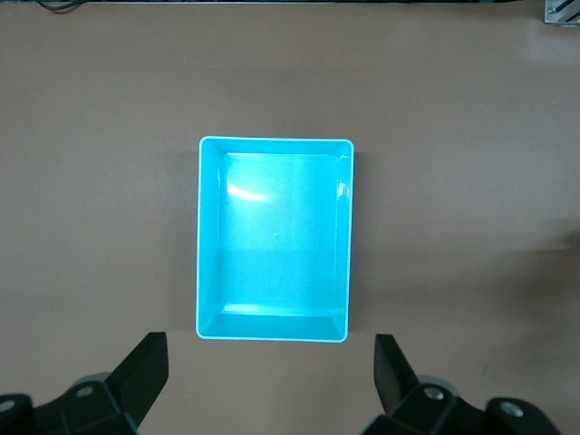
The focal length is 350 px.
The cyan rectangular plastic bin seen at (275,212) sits 65.1 cm from the camera.
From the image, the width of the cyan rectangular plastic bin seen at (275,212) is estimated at 24.6 cm.
